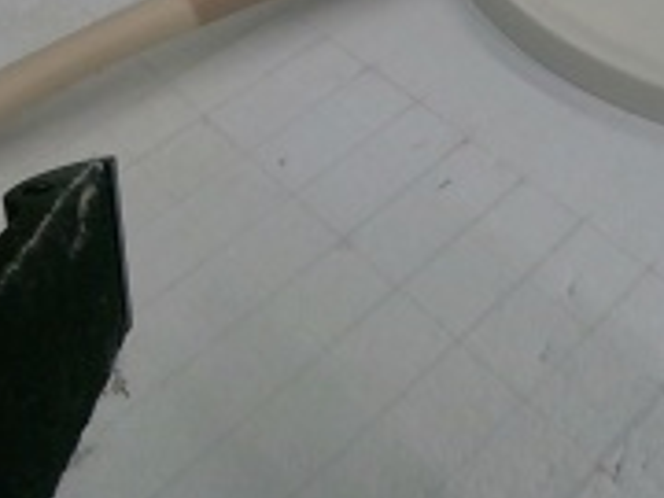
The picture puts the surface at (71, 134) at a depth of 22.8 cm.
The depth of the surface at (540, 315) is 19.0 cm.
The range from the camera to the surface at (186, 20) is 22.2 cm.
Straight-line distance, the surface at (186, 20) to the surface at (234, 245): 6.8 cm.
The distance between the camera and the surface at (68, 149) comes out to 22.5 cm.
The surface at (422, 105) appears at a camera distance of 22.8 cm.
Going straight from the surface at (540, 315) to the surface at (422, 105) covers 7.2 cm.
